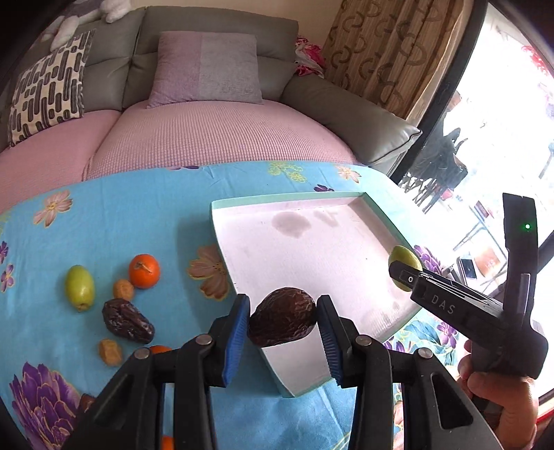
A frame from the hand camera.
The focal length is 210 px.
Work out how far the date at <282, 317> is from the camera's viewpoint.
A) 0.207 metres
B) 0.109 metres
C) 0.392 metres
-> B)
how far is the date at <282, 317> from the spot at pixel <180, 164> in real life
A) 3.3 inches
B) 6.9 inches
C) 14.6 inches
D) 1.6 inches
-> C)
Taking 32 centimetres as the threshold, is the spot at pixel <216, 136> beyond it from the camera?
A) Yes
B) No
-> A)
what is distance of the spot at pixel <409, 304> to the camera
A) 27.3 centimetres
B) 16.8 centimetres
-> A)
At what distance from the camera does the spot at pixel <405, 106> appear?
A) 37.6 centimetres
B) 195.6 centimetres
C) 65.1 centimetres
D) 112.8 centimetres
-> C)
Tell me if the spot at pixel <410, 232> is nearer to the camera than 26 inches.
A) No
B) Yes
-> B)
